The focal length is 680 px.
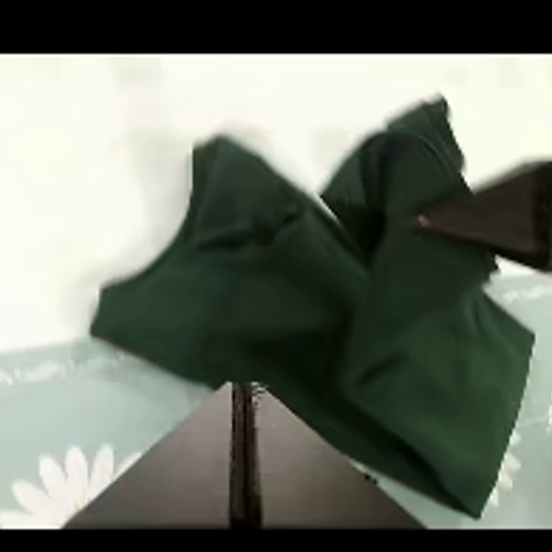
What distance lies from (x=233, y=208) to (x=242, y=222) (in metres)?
0.014

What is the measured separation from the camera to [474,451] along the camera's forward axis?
54.5 cm

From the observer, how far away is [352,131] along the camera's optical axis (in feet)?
1.945

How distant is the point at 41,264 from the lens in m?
0.454

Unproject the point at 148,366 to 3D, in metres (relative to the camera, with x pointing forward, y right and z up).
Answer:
(0.467, -0.088, -0.063)

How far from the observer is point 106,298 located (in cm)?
46.4

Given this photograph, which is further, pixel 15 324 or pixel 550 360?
pixel 550 360

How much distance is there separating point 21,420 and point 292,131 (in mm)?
309

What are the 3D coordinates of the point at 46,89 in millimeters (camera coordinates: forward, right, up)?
(486, -164, 134)

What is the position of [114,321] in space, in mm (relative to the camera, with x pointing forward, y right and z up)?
(461, -110, -31)

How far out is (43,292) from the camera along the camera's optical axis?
1.476 feet

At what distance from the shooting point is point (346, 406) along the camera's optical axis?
508mm

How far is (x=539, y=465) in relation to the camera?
1.937 feet

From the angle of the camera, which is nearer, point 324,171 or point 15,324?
point 15,324

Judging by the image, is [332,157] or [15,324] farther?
[332,157]

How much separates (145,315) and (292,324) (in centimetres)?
10.8

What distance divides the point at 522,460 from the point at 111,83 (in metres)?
0.456

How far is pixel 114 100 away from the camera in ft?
1.659

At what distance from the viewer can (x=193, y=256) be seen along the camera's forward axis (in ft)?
1.620

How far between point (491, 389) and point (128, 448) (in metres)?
0.303

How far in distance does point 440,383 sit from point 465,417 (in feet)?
0.120
